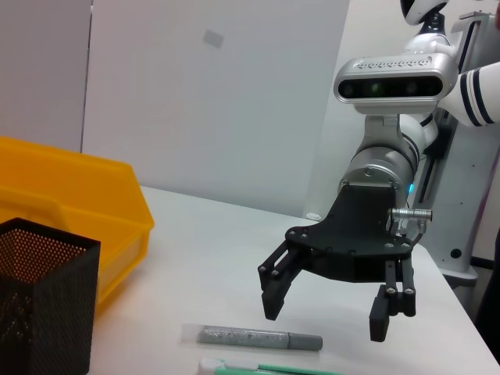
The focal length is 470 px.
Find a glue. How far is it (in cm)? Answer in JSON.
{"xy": [258, 339], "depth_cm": 43.1}
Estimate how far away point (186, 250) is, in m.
0.606
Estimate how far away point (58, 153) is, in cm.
50.6
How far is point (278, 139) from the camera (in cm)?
80.0
